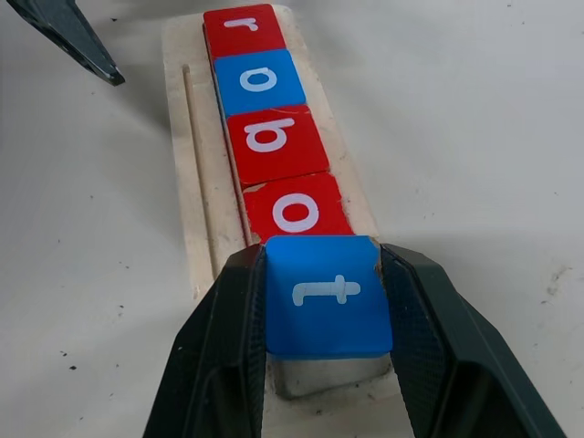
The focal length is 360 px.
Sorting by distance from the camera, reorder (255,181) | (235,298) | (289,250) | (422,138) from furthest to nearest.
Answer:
(422,138) → (255,181) → (289,250) → (235,298)

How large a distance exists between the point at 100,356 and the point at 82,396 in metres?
0.010

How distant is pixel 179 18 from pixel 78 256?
11.4cm

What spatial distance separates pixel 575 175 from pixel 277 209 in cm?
11.2

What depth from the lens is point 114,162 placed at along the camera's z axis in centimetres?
12.8

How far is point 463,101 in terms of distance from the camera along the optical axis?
0.478 feet

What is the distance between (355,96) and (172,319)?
4.22 inches

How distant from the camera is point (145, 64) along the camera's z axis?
150 millimetres

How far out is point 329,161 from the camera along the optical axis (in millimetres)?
123

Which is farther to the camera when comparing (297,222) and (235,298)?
(297,222)

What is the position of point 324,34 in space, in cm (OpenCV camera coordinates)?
(1.7, -8.3, 16.1)

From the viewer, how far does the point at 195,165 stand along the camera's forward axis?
0.402ft

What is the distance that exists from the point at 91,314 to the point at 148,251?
2.4 cm

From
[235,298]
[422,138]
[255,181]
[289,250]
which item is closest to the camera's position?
[235,298]

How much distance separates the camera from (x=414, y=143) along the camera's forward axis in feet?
0.444

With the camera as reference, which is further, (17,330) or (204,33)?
(204,33)

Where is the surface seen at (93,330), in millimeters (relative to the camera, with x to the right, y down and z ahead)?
(-55, 32, 102)

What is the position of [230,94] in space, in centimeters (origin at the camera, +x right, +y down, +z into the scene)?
(-2.0, -4.4, 12.8)

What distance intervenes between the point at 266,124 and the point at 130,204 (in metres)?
0.053

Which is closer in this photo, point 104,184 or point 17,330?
point 17,330

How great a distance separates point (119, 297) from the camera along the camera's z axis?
0.350 ft

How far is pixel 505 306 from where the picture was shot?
10.8 centimetres

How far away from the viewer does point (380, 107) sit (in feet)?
0.468
